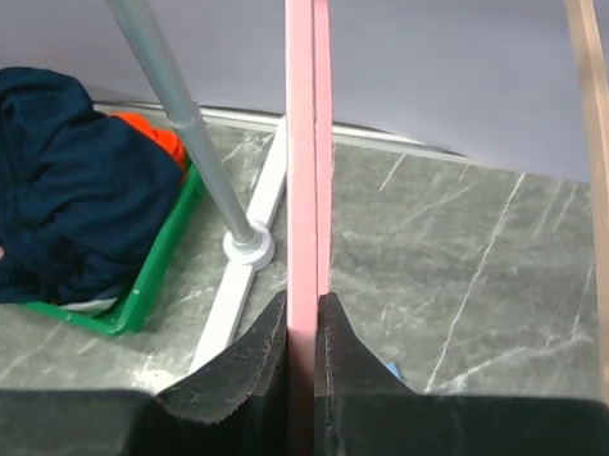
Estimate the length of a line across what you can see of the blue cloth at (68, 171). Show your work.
Real size ≈ 26.8 cm
Opposite edges: (64, 304), (72, 79)
Size in the image = √((72 - 64)² + (304 - 79)²) = 225 px
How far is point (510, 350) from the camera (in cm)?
53.9
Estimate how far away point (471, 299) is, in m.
0.566
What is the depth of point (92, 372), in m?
0.567
